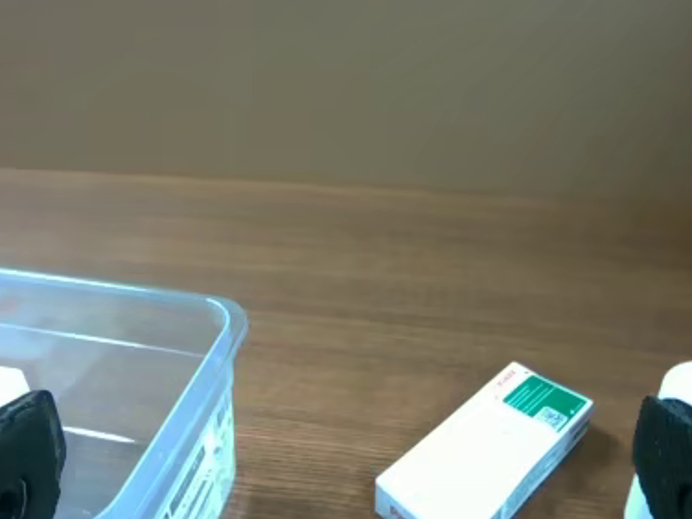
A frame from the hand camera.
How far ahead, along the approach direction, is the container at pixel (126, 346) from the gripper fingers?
The container at pixel (126, 346): 17.4 centimeters.

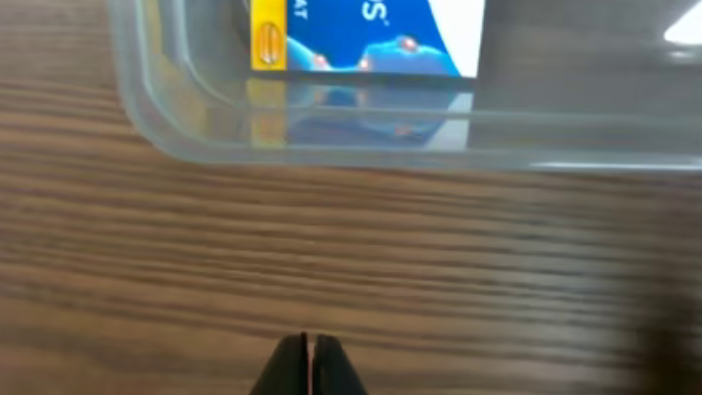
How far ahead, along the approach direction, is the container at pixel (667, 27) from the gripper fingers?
The container at pixel (667, 27): 15.3 centimeters.

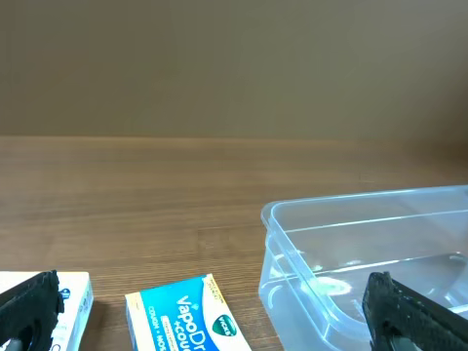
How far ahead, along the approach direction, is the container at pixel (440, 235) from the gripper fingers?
The container at pixel (440, 235): 23.7 centimeters.

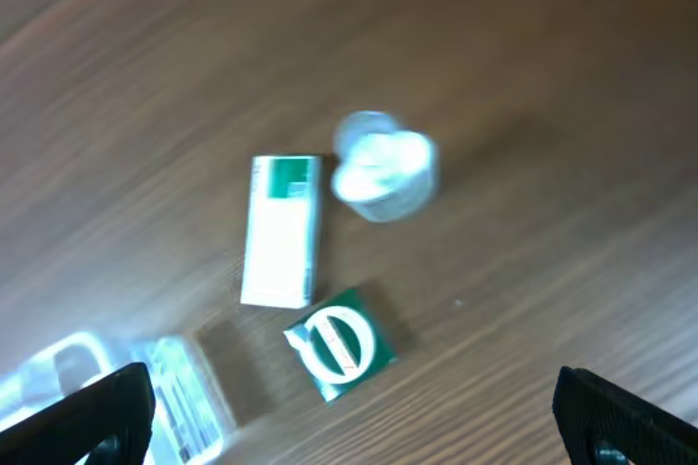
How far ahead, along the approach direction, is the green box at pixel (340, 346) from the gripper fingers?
The green box at pixel (340, 346): 17.3 centimeters.

